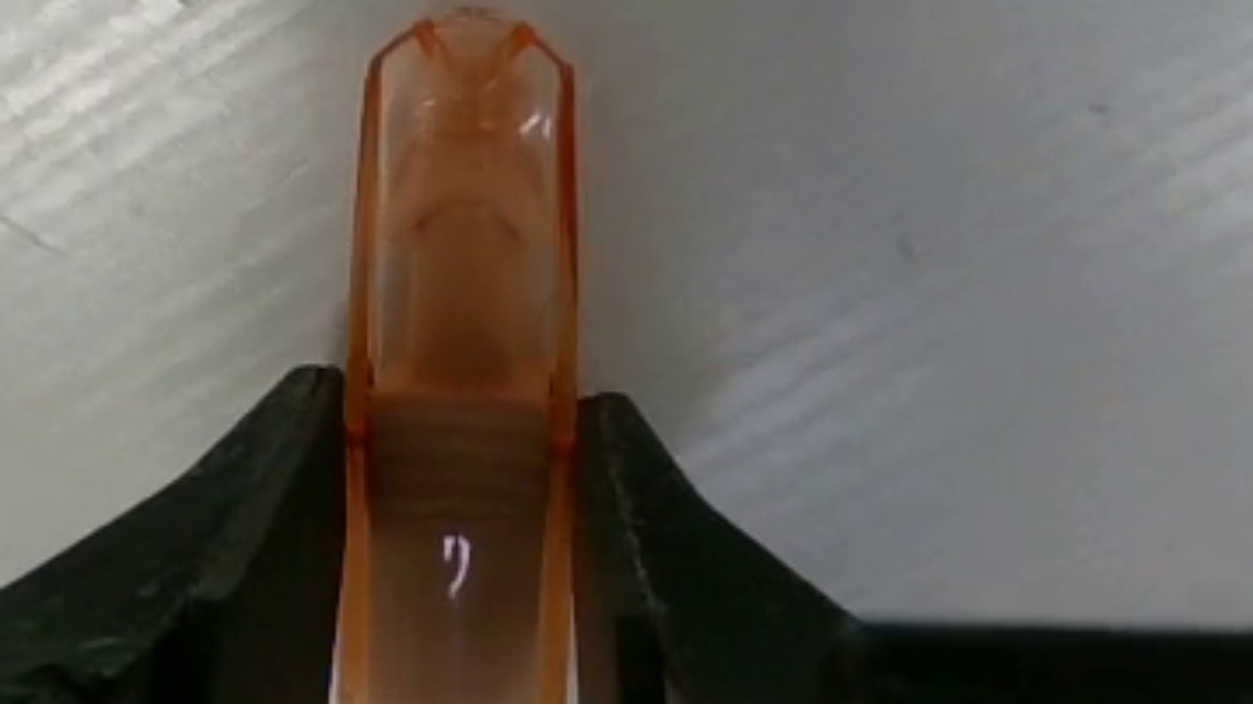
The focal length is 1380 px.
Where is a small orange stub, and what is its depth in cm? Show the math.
Position in the image: (463, 229)
Endpoints: (347, 387), (575, 393)
Size in the image = sqrt((575 - 347)**2 + (393 - 387)**2) = 228 px
Actual size ~ 2.4 cm
Distance = focal length * actual size / size in the image = 1380 * 2.4 / 228 = 14.5 cm
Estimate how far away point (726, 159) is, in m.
0.147
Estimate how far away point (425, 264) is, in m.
0.140
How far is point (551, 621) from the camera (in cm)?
14.8
